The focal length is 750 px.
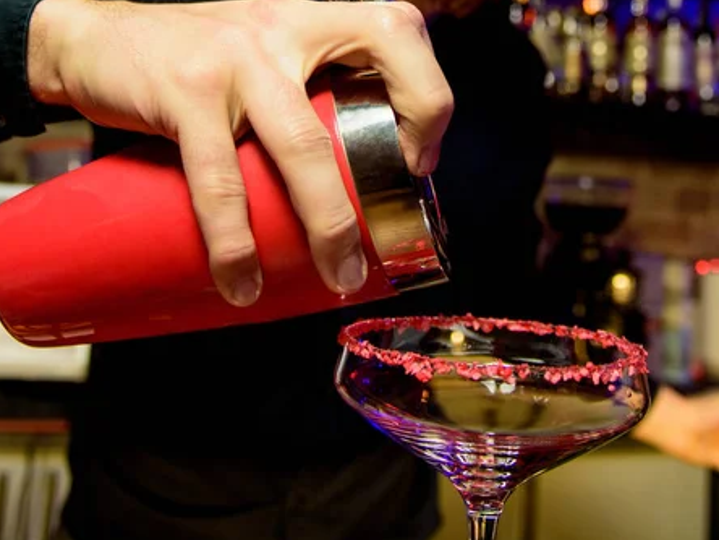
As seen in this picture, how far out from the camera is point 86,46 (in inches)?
18.8

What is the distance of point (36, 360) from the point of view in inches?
66.6

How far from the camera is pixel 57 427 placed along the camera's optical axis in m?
1.59

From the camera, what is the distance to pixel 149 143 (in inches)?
19.1

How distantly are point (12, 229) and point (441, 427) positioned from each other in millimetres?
301

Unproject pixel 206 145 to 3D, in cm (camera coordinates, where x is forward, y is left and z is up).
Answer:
(41, 8, 7)

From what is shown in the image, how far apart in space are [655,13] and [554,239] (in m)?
0.76

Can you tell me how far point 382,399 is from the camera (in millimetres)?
472

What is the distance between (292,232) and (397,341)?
0.14m

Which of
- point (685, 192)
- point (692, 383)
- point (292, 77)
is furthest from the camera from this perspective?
point (685, 192)

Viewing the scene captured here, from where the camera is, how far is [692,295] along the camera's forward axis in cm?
221

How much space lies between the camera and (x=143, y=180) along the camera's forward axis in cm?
47

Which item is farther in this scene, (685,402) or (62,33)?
(685,402)

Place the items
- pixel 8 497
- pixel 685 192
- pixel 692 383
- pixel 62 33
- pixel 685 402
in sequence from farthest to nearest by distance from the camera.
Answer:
pixel 685 192 → pixel 692 383 → pixel 8 497 → pixel 685 402 → pixel 62 33

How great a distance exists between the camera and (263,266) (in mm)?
457

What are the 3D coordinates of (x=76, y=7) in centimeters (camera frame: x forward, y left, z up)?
(50, 19, 17)

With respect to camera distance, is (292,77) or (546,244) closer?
(292,77)

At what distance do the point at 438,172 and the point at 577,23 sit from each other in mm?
1267

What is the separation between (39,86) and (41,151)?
1.54m

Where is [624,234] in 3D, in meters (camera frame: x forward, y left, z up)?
(2.35, -0.84, 0.11)

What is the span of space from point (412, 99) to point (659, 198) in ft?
7.22

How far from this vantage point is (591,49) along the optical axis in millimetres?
2112

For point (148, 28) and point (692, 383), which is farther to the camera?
point (692, 383)
